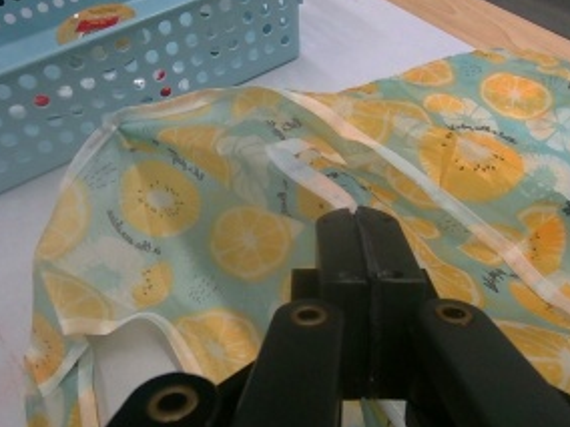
I want to know how far the surface at (458, 331) is from the camera.
(a) 5.6 inches
(b) 12.1 inches
(c) 2.6 inches
(d) 1.2 inches
-> (c) 2.6 inches
Between the surface at (328, 247) and the surface at (458, 331), how far is it?
(a) 1.3 inches
(b) 0.9 inches
(c) 1.9 inches
-> (a) 1.3 inches
Can you estimate how far the surface at (566, 155) is from the surface at (189, 77)?
(a) 5.8 inches
(b) 10.5 inches
-> (b) 10.5 inches
Find the depth of the surface at (239, 301).
(a) 9.0 inches
(b) 5.6 inches
-> (a) 9.0 inches
